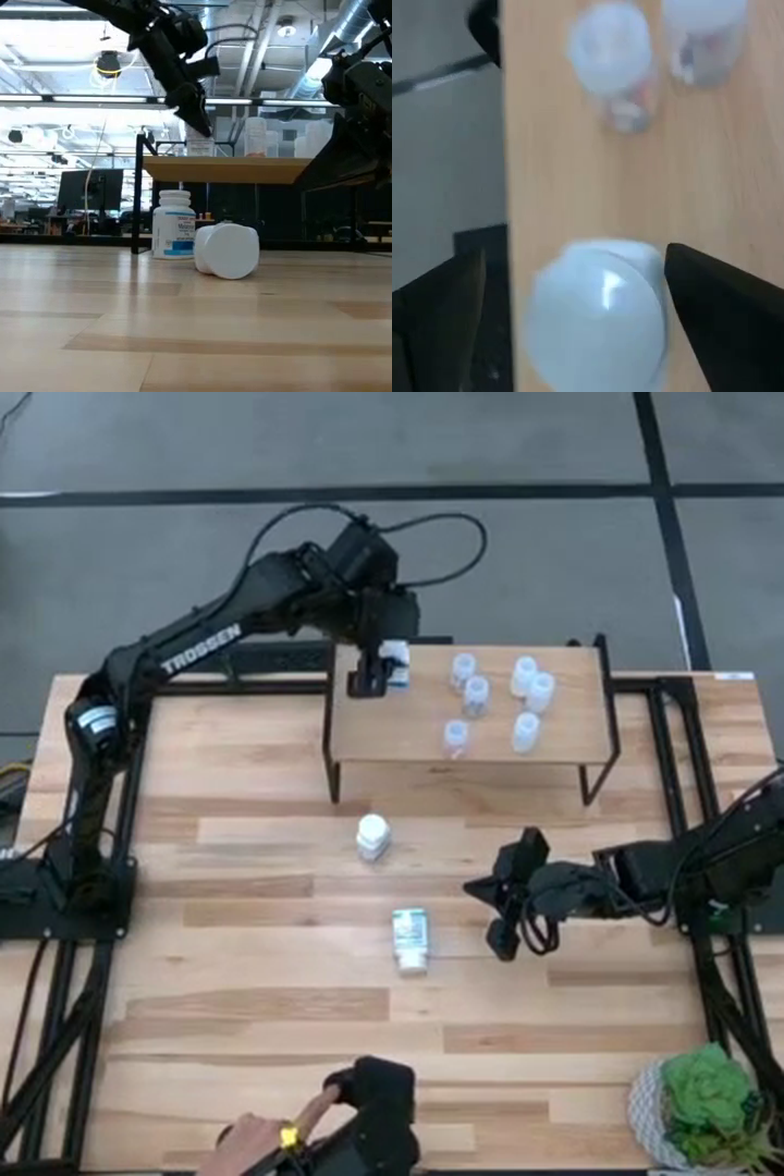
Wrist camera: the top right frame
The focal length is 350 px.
**Question:** Vertical offset of the white bottle @ 599,314 w.r.t. gripper axis, tool frame. Measure in metres. Count down as positive.
**Answer:** 0.002

**Question:** Measure the sideways offset of the white bottle @ 599,314 from the jaws. Measure in metres. Positive means right.
**Answer:** 0.004

